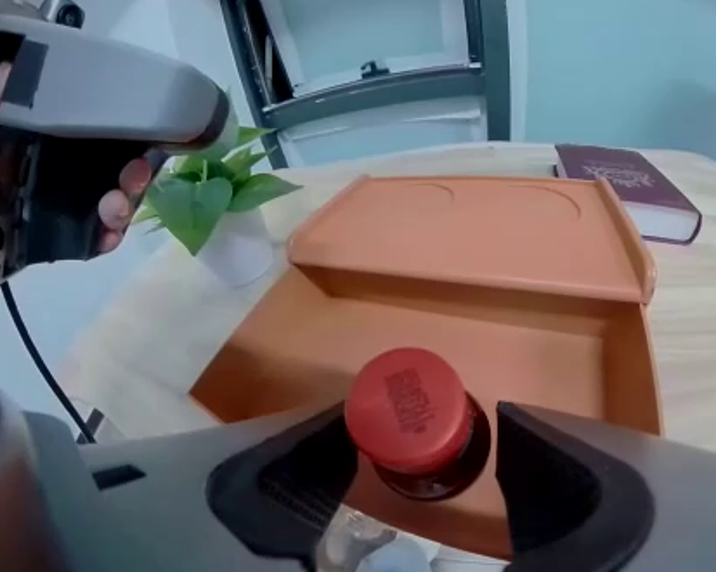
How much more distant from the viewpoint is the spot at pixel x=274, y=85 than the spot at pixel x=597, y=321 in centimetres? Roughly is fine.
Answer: 83 centimetres
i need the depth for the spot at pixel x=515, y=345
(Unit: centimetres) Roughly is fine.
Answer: 16 centimetres
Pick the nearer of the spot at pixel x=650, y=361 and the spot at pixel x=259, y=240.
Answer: the spot at pixel x=650, y=361
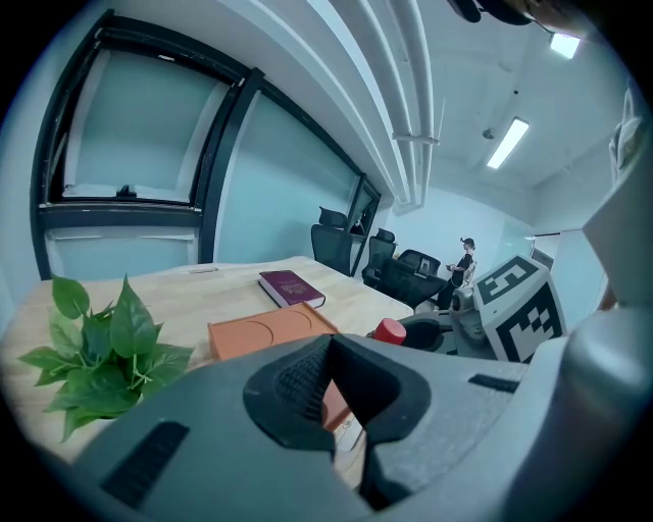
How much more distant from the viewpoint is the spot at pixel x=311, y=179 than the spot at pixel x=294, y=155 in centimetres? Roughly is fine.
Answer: 26 centimetres
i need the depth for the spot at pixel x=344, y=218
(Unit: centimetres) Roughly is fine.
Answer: 144 centimetres
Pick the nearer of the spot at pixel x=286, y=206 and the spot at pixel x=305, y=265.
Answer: the spot at pixel x=305, y=265
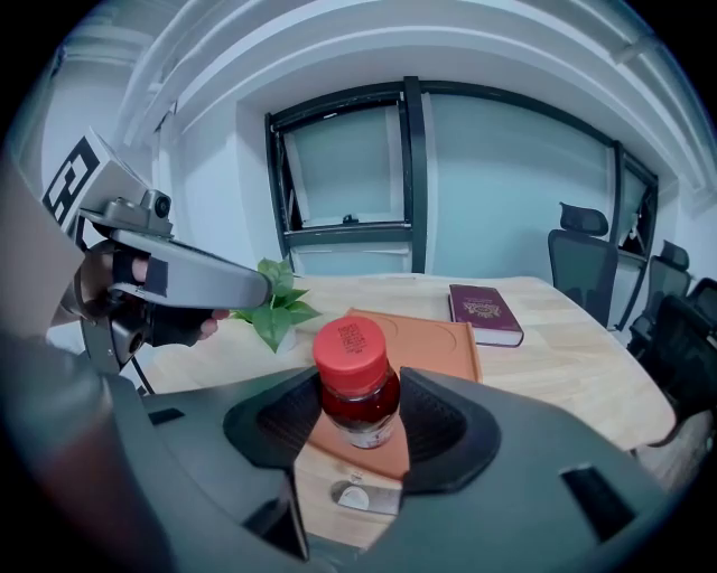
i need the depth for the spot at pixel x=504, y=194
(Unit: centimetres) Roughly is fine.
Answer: 75 centimetres
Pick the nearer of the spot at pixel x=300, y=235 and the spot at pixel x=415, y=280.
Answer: the spot at pixel x=415, y=280
